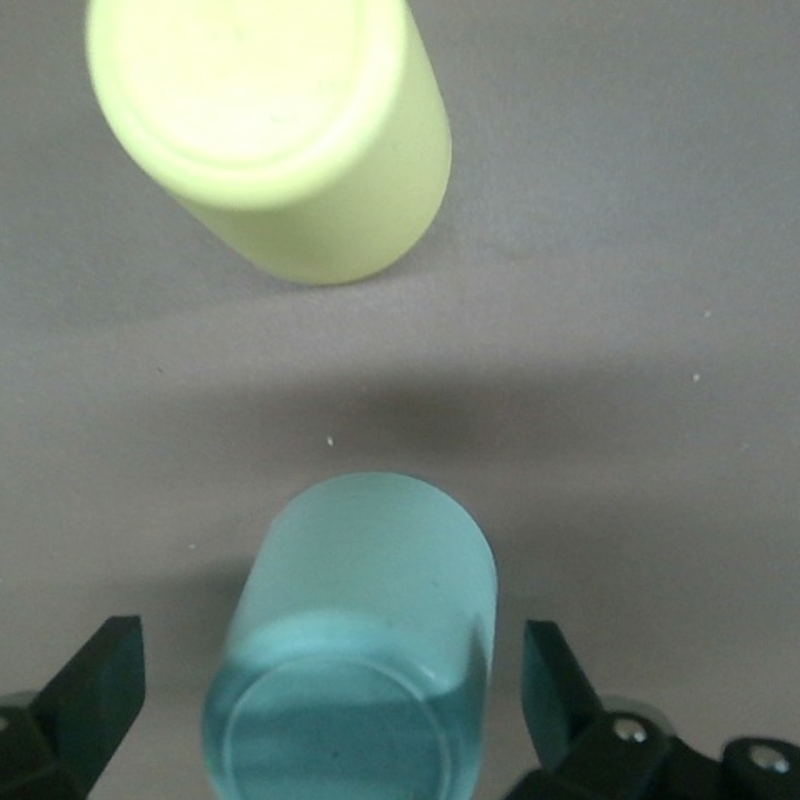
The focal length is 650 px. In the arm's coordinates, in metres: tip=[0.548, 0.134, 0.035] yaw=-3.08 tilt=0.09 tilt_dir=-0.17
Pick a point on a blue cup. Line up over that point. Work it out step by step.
Blue cup: at (347, 692)
Going straight down, the gripper lands at: (340, 637)
Gap right in the image ≈ 0.008 m
Gap up in the image ≈ 0.010 m (as if seen from straight overhead; perspective puts the point's pixel below the landing spot)
Image right, in the arm's axes = (cos(yaw), sin(yaw)) = (cos(-3.08), sin(-3.08)) = (-0.998, -0.062)
Image up, in the arm's axes = (-sin(yaw), cos(yaw)) = (0.062, -0.998)
Move = gap right × image right + gap up × image up = 0.008 × (-0.998, -0.062) + 0.010 × (0.062, -0.998) = (-0.007, -0.010) m
New position = tip + move = (0.548, 0.134) + (-0.007, -0.010) = (0.541, 0.124) m
Distance to move = √((-0.007)² + (-0.010)²) = 0.012 m
Lined up before the move (within 0.02 m)? 0.012 < 0.02, so yes
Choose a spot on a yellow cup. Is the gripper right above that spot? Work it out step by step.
Yellow cup: at (287, 117)
Going straight down, the gripper lands at: (340, 637)
Gap right in the image ≈ 0.000 m
Gap up in the image ≈ 0.113 m
Image right, in the arm's axes = (cos(yaw), sin(yaw)) = (cos(-3.08), sin(-3.08)) = (-0.998, -0.062)
Image up, in the arm's axes = (-sin(yaw), cos(yaw)) = (0.062, -0.998)
Move = gap right × image right + gap up × image up = 0.000 × (-0.998, -0.062) + 0.113 × (0.062, -0.998) = (0.007, -0.113) m
New position = tip + move = (0.548, 0.134) + (0.007, -0.113) = (0.555, 0.021) m
Distance to move = √(0.007² + (-0.113)²) = 0.113 m
Lined up (within 0.02 m)? 0.113 ≥ 0.02, so no
